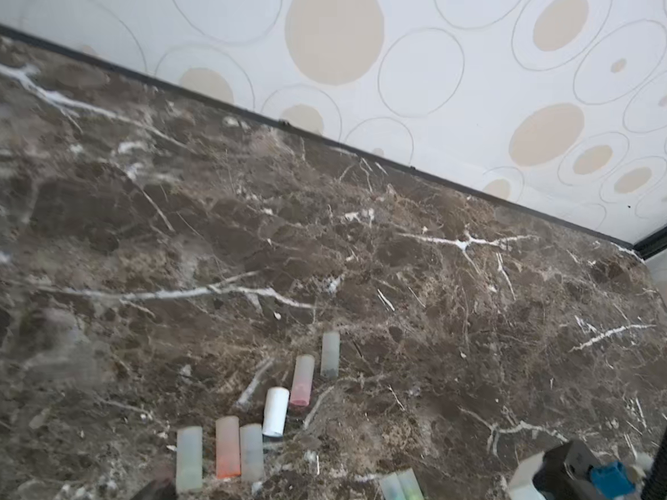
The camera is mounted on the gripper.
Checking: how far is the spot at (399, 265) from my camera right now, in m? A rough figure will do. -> 0.43
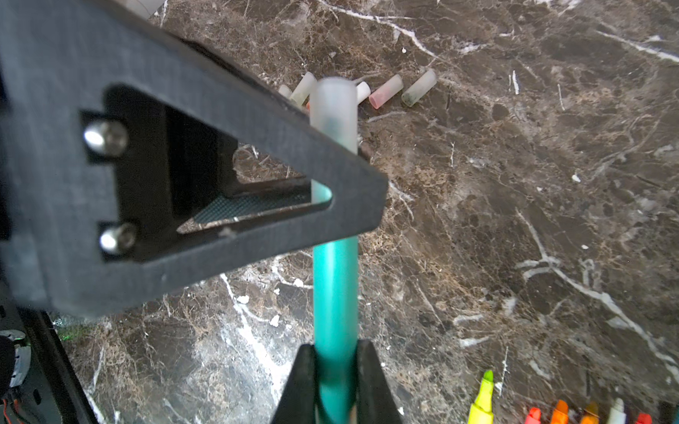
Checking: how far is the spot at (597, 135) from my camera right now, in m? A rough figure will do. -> 0.24
